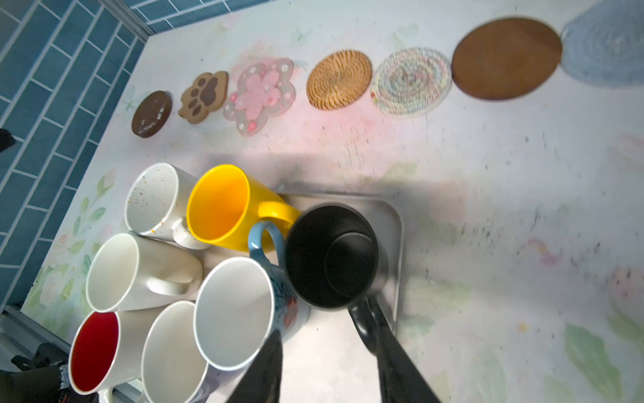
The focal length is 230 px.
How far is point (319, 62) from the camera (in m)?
0.390
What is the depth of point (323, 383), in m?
0.246
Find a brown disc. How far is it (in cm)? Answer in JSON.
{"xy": [506, 57], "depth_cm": 27.5}
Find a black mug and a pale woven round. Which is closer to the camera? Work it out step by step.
Black mug: at (336, 256), depth ≈ 27.5 cm
Pale woven round: at (338, 81), depth ≈ 36.2 cm
Depths: 27.5 < 36.2
Answer: black mug
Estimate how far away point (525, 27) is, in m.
0.280
